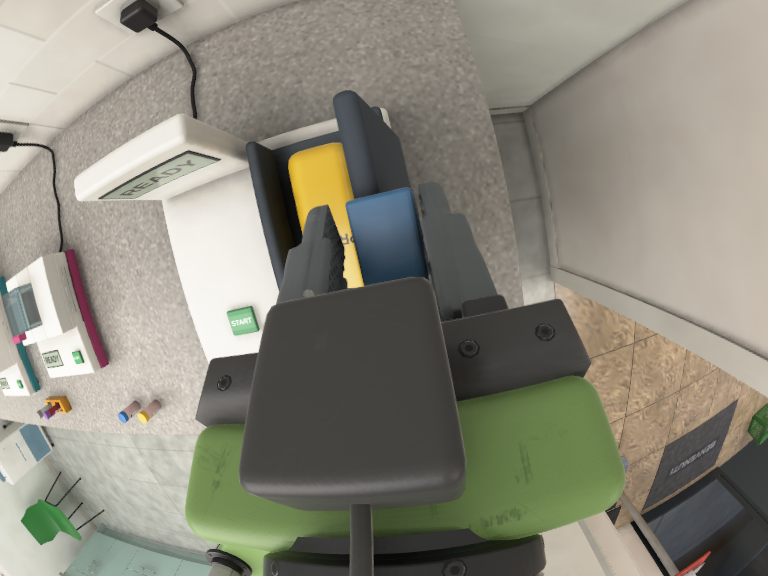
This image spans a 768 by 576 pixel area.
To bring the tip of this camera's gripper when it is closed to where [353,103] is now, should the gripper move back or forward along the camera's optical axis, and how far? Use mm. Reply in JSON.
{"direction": "back", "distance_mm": 19}

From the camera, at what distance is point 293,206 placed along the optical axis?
0.333 m

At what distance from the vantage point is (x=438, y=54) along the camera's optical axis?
1.129ft

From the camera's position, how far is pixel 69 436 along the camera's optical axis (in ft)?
5.507

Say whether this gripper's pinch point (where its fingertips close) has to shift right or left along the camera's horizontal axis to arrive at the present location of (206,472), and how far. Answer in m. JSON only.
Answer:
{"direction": "left", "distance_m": 0.037}

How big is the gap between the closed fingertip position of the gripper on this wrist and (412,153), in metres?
0.258

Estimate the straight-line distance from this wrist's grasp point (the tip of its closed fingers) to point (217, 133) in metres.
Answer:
0.190

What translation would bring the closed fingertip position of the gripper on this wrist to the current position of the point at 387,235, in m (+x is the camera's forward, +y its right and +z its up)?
(-0.019, 0.004, -0.012)

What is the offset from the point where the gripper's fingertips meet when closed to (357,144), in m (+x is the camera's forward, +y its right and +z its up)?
(-0.015, -0.010, 0.032)

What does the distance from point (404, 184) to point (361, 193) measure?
92 millimetres

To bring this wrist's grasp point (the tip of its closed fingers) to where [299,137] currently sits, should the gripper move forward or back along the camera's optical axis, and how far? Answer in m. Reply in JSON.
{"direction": "forward", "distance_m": 0.171}

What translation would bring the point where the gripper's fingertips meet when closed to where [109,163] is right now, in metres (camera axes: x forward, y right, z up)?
(0.034, -0.220, 0.067)

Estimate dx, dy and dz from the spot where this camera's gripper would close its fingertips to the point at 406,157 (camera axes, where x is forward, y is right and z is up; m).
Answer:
(0.222, 0.030, 0.124)

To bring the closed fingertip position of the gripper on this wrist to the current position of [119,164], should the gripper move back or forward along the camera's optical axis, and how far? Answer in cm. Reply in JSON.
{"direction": "forward", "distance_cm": 3.4}

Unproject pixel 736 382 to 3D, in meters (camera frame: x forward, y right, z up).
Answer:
(1.470, 2.830, -0.759)

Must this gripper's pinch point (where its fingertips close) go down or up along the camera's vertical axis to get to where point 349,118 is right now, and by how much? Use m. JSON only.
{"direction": "up", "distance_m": 0.044}

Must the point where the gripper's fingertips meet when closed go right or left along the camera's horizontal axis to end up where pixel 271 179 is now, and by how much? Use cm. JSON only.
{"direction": "left", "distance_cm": 10.8}

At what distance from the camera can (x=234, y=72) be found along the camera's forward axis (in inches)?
13.77

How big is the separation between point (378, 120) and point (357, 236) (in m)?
0.085
